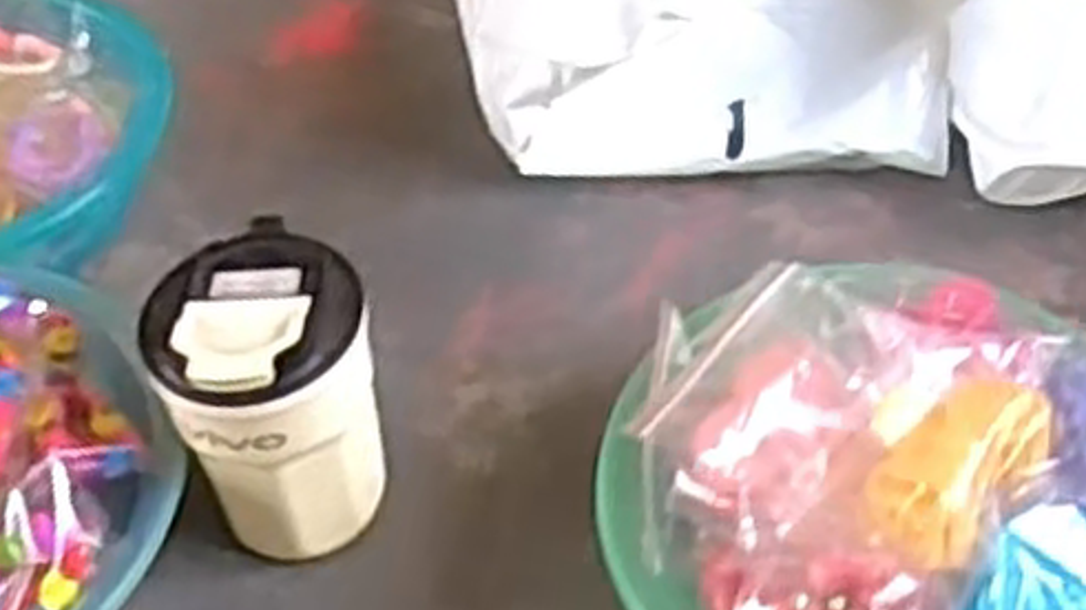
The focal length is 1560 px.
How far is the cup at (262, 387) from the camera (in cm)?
65.3
